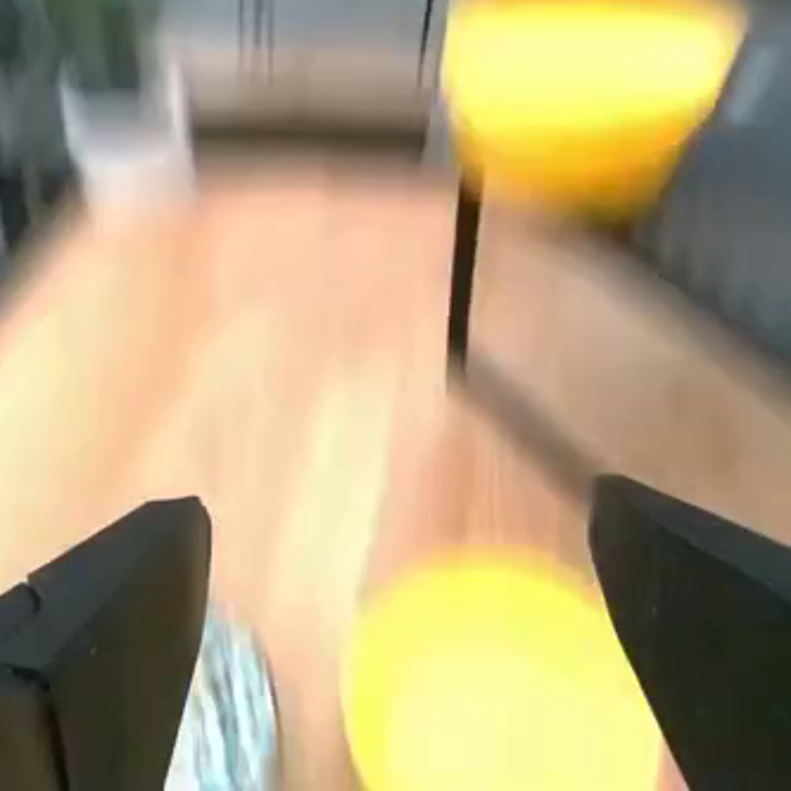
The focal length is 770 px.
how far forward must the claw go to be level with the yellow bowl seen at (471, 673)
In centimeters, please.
Measured along the approach axis, the fingertips are short of the yellow bowl seen at (471, 673) by 17.0 cm.

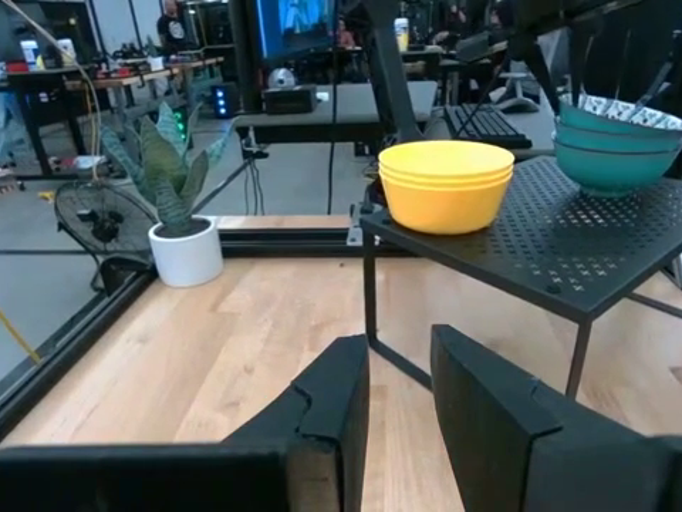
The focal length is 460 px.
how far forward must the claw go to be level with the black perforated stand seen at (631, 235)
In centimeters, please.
Measured along the approach axis, the fingertips are short of the black perforated stand seen at (631, 235) by 27.1 cm.

